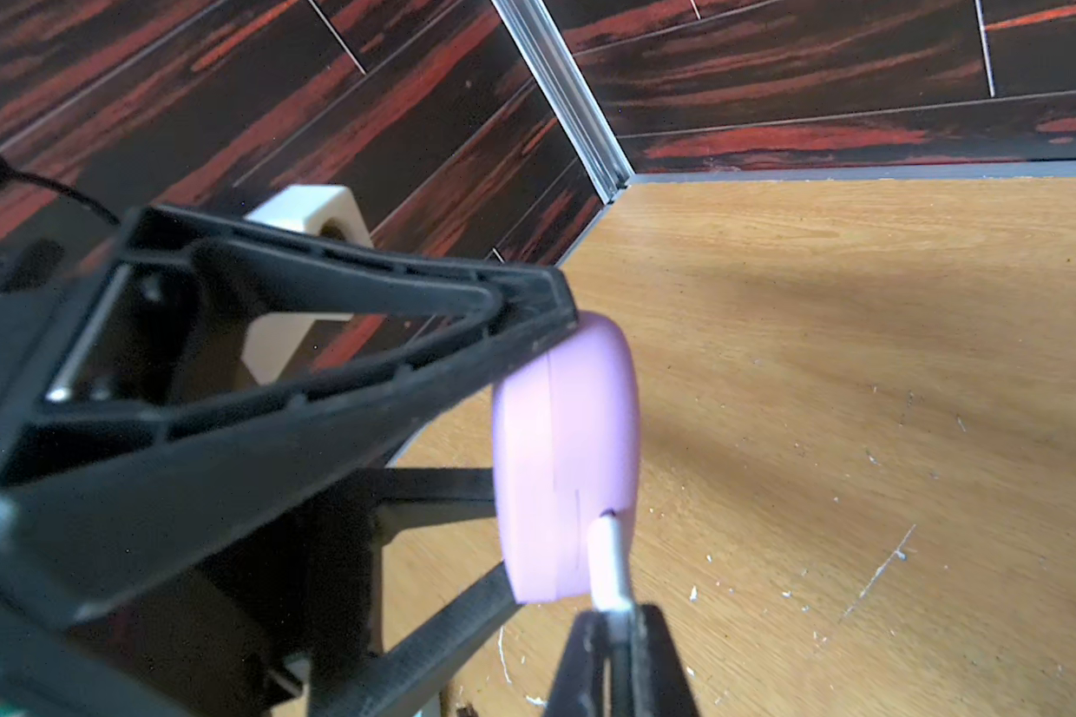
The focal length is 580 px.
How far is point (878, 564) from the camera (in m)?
0.30
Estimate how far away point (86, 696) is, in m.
0.08
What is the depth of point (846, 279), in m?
0.45
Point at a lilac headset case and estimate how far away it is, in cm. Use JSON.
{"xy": [566, 408], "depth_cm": 9.9}
